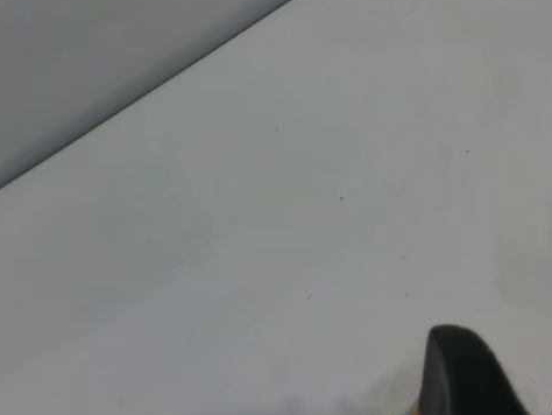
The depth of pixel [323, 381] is 364mm.
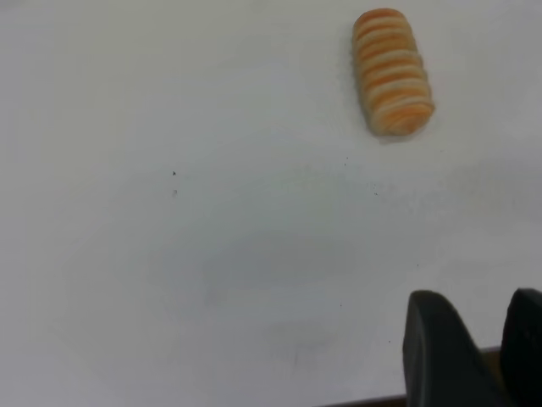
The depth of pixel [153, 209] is 483mm.
